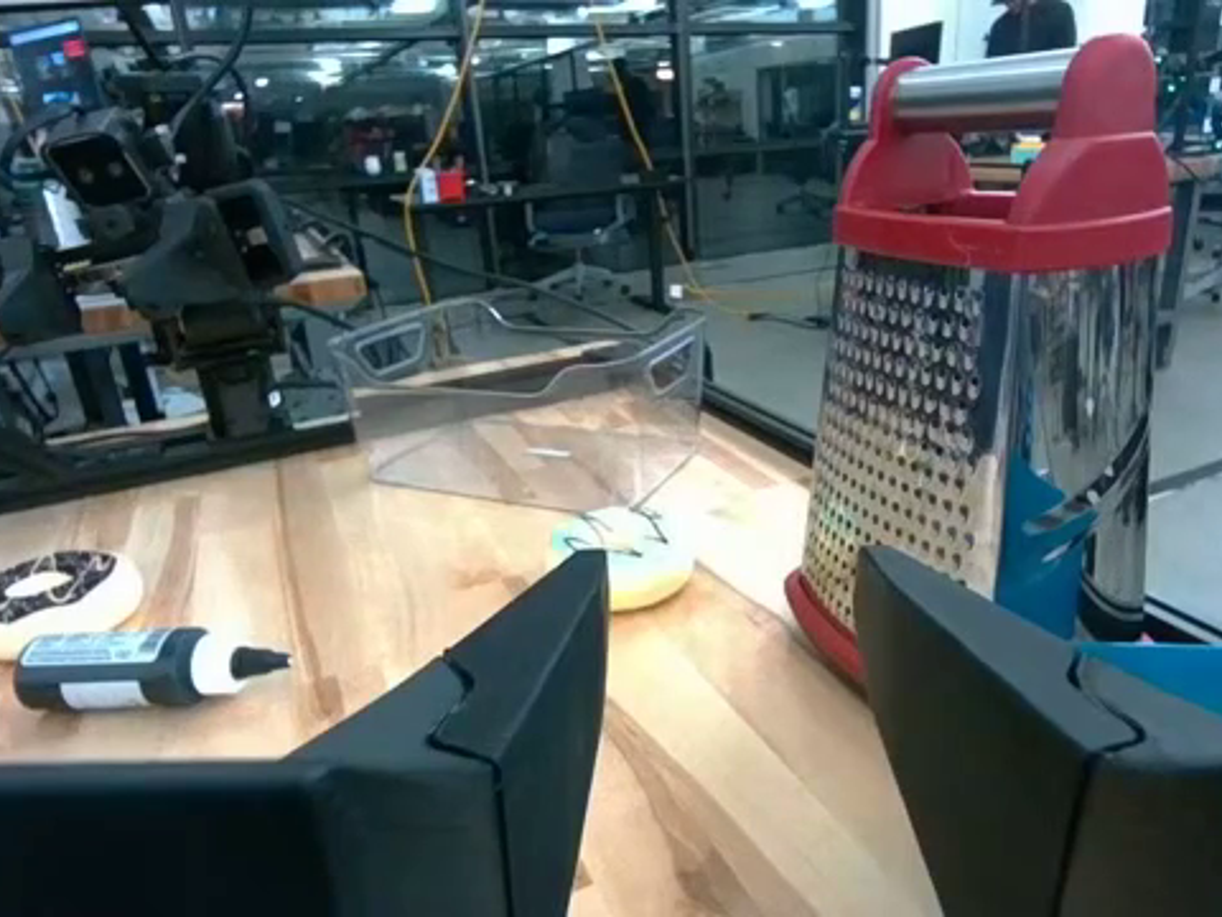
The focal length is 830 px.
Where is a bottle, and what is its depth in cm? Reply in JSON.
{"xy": [110, 671], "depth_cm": 37.0}
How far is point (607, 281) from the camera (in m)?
4.684
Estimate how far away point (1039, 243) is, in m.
0.259
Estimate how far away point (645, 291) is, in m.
4.753
